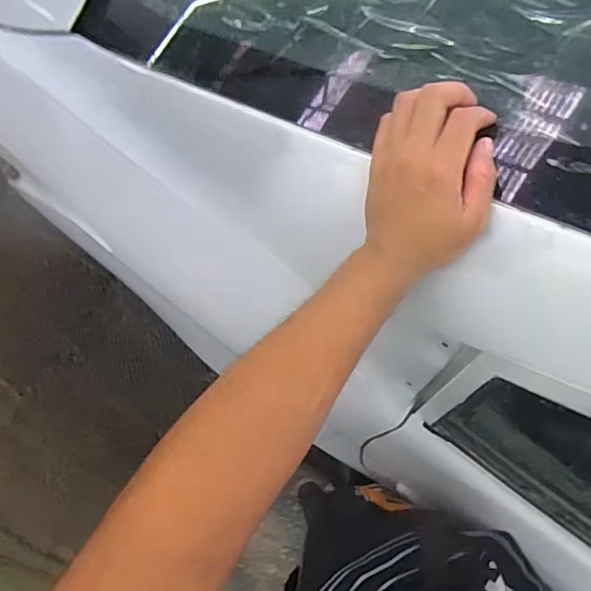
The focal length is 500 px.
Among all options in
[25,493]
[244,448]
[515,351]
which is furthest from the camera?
[25,493]

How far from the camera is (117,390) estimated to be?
1715 mm

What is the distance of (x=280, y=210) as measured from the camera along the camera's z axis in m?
0.53

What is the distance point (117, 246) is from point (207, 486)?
496 millimetres

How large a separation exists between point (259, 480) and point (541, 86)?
347mm

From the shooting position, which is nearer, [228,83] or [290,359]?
[290,359]

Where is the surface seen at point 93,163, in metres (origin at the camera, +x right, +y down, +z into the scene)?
(-0.227, -0.154, 0.650)

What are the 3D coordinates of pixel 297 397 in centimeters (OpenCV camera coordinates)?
(0.4, 6.3, 31.2)

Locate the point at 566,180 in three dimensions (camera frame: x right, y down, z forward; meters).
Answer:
(0.203, -0.086, 0.343)

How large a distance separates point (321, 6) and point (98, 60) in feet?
0.79

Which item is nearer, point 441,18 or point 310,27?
point 441,18

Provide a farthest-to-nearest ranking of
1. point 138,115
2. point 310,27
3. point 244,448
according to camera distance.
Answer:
point 138,115 → point 310,27 → point 244,448

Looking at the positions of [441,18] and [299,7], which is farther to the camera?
[299,7]

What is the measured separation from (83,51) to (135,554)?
515mm

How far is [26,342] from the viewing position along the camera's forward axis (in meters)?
1.71

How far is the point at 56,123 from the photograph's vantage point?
2.116ft

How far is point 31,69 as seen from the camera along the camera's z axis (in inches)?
23.97

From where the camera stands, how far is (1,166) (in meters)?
0.88

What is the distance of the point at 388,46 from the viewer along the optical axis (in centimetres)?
42.6

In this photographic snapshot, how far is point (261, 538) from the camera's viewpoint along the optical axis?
3.283ft

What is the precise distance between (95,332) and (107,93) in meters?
1.26

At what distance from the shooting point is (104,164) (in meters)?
0.64

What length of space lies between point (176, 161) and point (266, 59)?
14.8 centimetres
